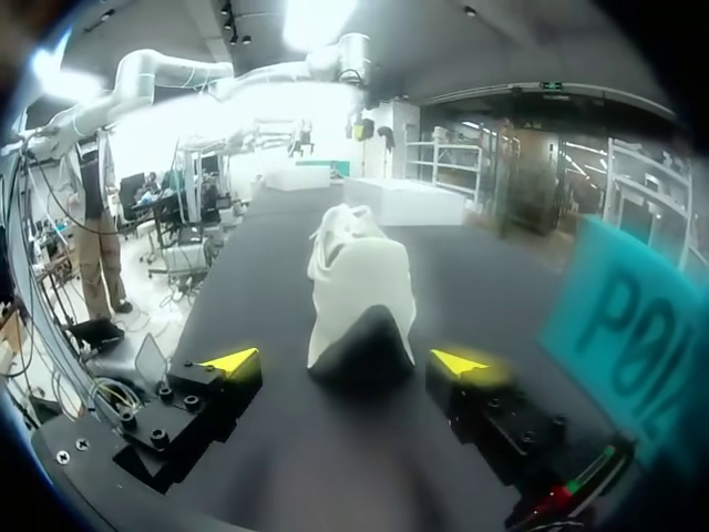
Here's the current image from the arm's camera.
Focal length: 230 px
Is the separation between the shoe at 357,283 and the camera under 0.3 ft? (Y/N)

N

Let me know the depth of the spot at 232,173. Reply in plain English.

Roughly 11.4 ft.

Which one is closer up, the spot at 335,327 or the spot at 527,242? Reply in plain English.

The spot at 335,327 is closer to the camera.

How far does the spot at 371,349 lie from the point of view of this shot? Reply in plain English.

Its depth is about 0.5 ft.

Give me the depth of the spot at 424,315. Reply in plain English.

0.9 ft, roughly.

closest to cam between the spot at 208,186 and the spot at 397,105? Reply in plain English.

The nearer one is the spot at 208,186.

What's the length of the vector from the shoe at 357,283 to the spot at 397,105? Reply in plain English.

roughly 18.4 ft

